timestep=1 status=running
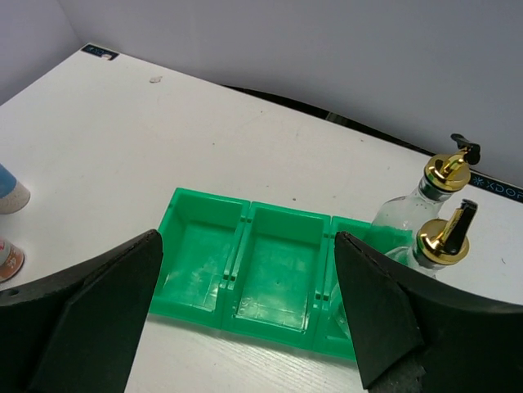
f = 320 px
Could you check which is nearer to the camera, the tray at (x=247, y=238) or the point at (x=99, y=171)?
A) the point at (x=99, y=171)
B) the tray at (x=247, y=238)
B
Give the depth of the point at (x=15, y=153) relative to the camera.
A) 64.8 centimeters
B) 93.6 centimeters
A
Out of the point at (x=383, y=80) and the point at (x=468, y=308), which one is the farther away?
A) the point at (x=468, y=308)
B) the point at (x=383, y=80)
B
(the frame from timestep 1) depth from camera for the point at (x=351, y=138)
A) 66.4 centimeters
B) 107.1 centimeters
A
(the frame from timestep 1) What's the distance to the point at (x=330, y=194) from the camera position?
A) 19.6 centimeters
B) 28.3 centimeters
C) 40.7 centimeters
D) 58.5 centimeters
D
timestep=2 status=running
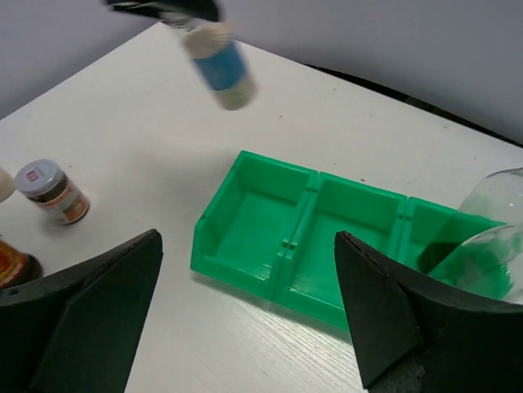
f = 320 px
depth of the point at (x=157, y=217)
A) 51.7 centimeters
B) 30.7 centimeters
A
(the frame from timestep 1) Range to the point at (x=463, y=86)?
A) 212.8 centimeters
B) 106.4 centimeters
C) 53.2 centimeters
C
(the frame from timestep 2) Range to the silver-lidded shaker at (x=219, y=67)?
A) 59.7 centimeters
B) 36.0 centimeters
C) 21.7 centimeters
B
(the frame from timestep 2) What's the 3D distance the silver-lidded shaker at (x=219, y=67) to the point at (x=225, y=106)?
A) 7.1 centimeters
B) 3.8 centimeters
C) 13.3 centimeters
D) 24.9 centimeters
A
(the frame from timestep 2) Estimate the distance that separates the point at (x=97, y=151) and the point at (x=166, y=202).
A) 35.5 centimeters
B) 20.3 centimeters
B
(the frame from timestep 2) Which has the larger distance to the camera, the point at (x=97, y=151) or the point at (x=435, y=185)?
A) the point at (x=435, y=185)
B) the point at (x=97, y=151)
B
